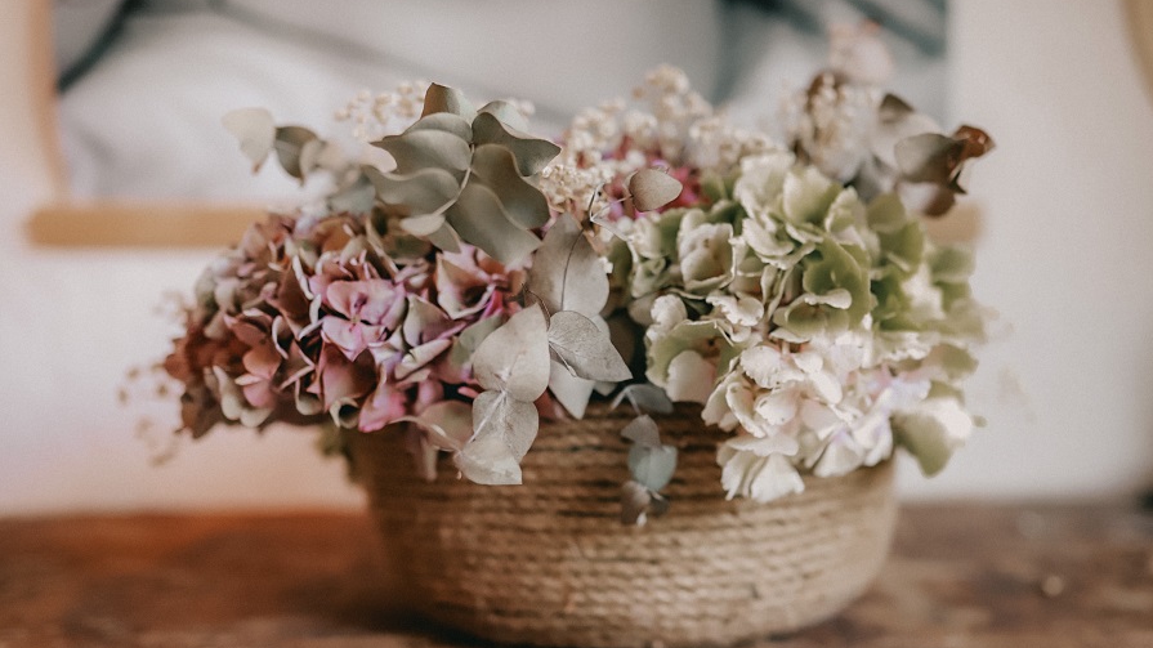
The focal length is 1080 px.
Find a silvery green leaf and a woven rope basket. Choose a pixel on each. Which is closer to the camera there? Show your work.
Silvery green leaf: at (568, 271), depth ≈ 42.0 cm
Woven rope basket: at (611, 564), depth ≈ 47.4 cm
Compare the depths: 42.0 < 47.4
Answer: silvery green leaf
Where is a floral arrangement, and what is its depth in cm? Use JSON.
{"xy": [603, 281], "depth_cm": 42.4}
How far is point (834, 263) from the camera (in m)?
0.447
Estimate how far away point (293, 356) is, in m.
0.438
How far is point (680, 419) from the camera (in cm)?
46.7
